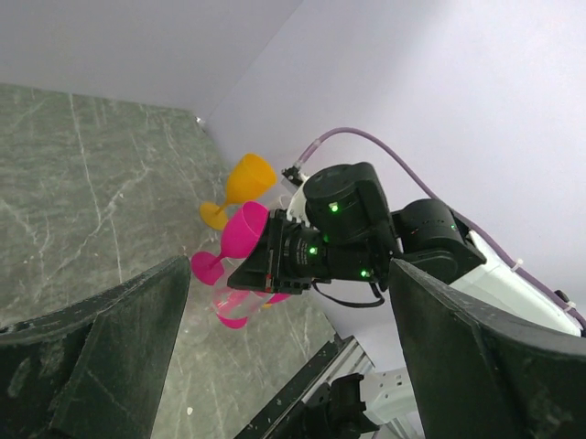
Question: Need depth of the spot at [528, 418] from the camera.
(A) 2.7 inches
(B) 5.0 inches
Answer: (A) 2.7 inches

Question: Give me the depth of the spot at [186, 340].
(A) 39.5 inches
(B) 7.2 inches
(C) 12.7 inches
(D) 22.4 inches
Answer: (D) 22.4 inches

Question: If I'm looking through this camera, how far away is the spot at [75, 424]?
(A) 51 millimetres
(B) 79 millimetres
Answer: (B) 79 millimetres

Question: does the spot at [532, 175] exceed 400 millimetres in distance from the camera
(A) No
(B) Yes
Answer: (B) Yes

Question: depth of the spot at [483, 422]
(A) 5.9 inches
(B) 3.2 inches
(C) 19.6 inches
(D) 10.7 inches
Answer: (B) 3.2 inches

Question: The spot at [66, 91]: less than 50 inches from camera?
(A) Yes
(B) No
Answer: (A) Yes

